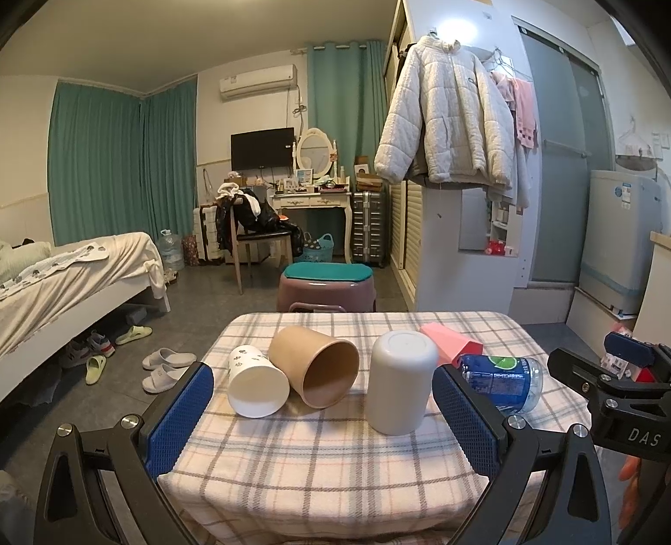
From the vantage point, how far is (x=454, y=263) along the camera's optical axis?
4.264 feet

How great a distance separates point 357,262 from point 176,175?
8.429 feet

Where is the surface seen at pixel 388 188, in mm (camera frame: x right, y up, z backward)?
(506, 791, -2419)

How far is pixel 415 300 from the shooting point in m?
1.408

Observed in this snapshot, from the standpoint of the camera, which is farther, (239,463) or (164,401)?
(239,463)

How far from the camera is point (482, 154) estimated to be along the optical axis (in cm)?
93.2

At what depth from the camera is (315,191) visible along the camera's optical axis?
243.8cm

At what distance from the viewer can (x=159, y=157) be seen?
9.206ft

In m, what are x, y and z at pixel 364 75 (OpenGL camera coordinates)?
(0.339, 2.128, -2.311)

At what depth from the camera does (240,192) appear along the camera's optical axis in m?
1.799

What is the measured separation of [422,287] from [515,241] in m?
0.654

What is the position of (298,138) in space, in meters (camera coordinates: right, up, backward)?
(-0.380, 1.445, -2.596)

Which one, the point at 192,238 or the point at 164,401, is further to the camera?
the point at 192,238

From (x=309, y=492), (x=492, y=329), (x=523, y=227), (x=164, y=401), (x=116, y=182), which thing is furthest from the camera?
(x=116, y=182)

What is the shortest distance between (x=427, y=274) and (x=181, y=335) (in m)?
1.426

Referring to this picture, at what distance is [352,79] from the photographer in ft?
7.654

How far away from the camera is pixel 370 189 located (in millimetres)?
2368

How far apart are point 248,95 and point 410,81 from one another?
2.389 m

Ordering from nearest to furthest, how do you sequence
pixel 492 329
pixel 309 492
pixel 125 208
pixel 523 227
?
pixel 309 492 < pixel 492 329 < pixel 523 227 < pixel 125 208

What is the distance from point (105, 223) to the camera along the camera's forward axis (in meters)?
2.264

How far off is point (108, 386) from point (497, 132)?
2.100 meters

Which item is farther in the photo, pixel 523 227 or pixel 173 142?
pixel 173 142

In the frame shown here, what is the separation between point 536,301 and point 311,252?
5.389ft
